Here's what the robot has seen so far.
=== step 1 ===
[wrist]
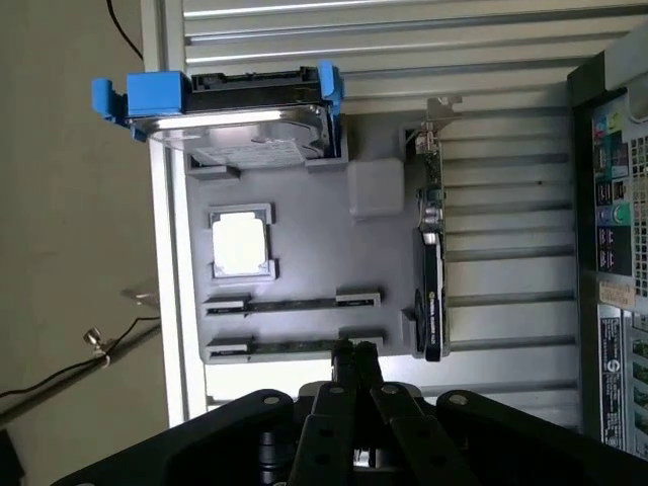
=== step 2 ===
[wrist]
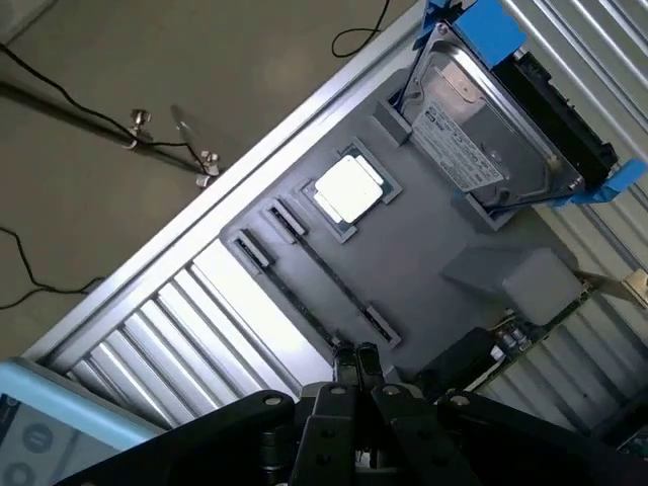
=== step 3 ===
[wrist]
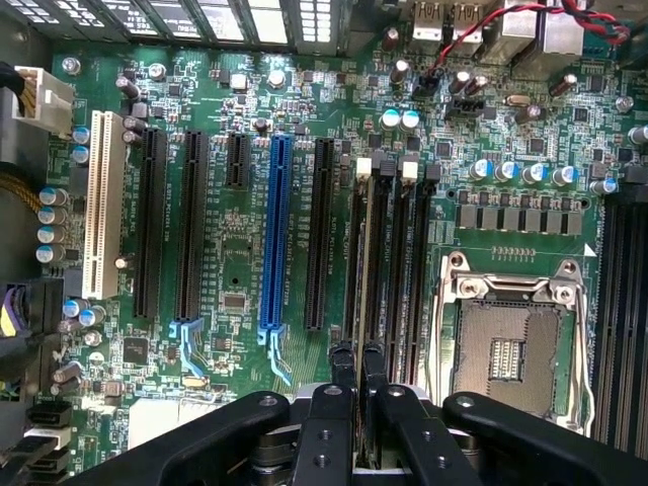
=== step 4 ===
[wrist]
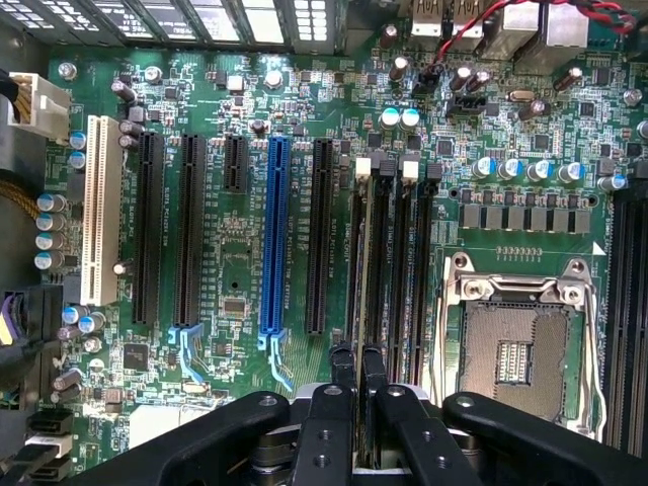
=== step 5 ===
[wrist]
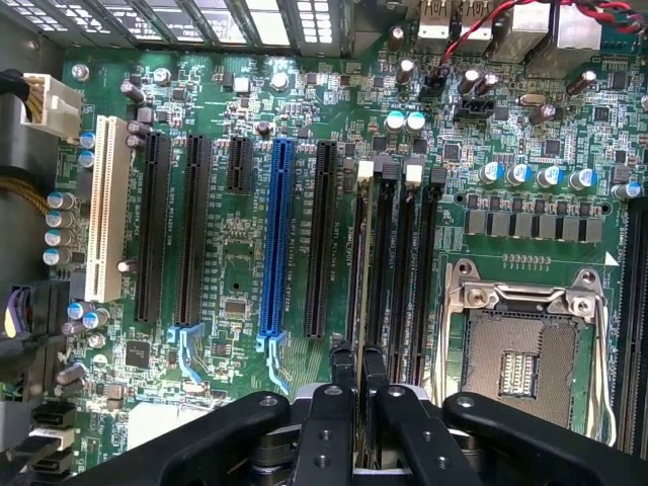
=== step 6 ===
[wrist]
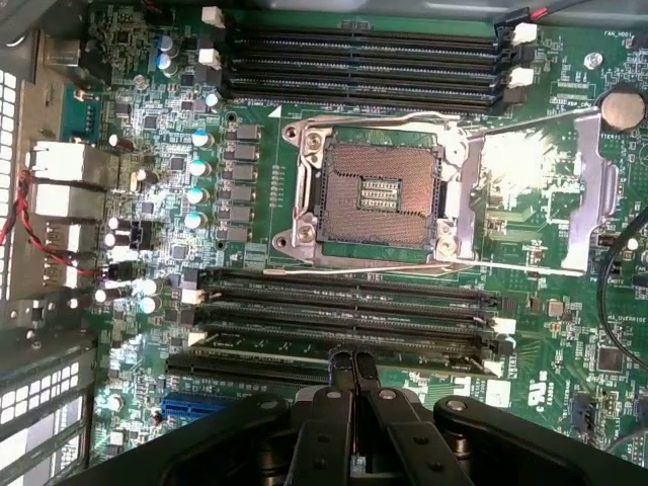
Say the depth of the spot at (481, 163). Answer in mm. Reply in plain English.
187 millimetres, roughly.
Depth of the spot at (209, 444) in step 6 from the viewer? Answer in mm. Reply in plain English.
That's 84 millimetres.
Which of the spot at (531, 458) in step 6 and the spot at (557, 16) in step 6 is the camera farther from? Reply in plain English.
The spot at (557, 16) in step 6 is the more distant one.
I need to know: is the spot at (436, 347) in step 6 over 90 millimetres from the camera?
yes
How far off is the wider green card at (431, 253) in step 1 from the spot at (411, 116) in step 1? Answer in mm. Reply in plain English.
Looks like 136 millimetres.
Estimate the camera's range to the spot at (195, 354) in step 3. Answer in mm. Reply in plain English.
Around 196 millimetres.
